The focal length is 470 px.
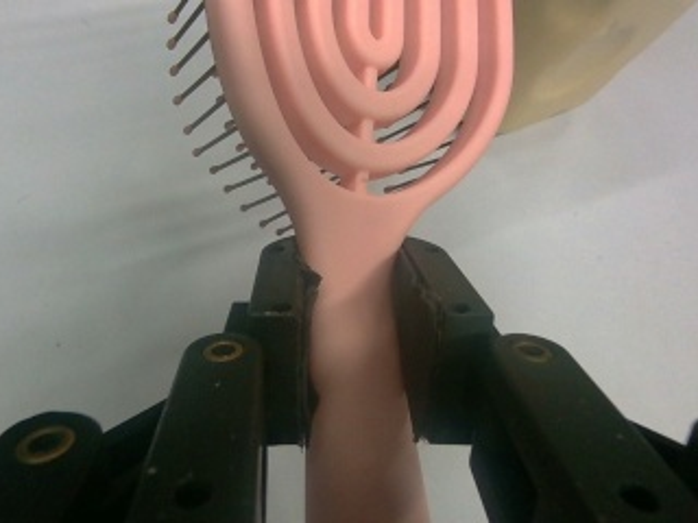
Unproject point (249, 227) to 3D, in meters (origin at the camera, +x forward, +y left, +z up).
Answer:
(0.189, 0.040, 0.014)

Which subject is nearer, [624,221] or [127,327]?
[127,327]

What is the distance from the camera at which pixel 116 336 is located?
16.3 cm

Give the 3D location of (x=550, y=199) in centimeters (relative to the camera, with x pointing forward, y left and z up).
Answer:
(22.9, -9.3, 2.9)

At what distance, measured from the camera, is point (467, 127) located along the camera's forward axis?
9.5 centimetres

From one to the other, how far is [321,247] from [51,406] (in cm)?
12.6

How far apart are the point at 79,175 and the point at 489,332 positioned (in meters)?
0.173

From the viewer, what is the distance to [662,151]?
0.255 metres

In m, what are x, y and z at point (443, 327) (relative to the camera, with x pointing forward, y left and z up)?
(0.074, -0.014, -0.010)

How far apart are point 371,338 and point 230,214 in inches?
4.59

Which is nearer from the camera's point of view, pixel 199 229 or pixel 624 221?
pixel 199 229

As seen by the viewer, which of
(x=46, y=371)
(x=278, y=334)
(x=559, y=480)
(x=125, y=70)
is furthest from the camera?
(x=125, y=70)

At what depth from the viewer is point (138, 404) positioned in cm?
15.8

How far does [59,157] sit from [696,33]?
349 mm

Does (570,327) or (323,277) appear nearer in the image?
(323,277)

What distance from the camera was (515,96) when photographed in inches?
7.88

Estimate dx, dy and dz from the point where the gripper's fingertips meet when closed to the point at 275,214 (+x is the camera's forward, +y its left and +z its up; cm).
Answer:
(8.1, 3.0, 2.6)

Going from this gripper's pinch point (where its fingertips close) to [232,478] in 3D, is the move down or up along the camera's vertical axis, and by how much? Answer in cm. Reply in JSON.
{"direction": "down", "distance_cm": 1.6}

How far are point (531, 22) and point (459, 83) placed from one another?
103mm

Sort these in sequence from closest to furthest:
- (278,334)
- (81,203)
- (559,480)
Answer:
1. (559,480)
2. (278,334)
3. (81,203)

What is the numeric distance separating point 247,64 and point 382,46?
0.026m

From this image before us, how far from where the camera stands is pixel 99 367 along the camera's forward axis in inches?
6.24

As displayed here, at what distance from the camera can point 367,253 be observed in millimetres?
91

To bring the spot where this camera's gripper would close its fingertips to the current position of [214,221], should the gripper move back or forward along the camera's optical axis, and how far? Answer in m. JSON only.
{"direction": "forward", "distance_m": 0.074}

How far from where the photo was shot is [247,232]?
0.618 ft

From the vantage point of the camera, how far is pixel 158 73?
0.204 metres

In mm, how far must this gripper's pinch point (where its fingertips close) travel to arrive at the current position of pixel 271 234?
86
